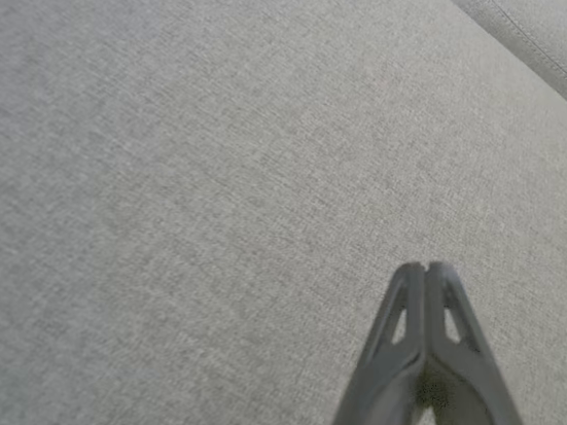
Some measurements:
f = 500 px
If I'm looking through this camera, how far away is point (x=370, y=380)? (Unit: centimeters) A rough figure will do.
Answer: The camera is 7 centimeters from point (x=370, y=380).
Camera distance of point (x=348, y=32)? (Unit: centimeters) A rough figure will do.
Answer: Its depth is about 25 centimeters.
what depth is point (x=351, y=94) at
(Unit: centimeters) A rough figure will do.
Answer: I'd say 22 centimeters.
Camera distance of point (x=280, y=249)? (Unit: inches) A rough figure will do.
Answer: Roughly 7 inches from the viewpoint.
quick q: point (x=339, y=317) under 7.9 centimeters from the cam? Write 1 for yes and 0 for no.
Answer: 0
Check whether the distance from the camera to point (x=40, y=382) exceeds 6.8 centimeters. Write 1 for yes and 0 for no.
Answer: 1
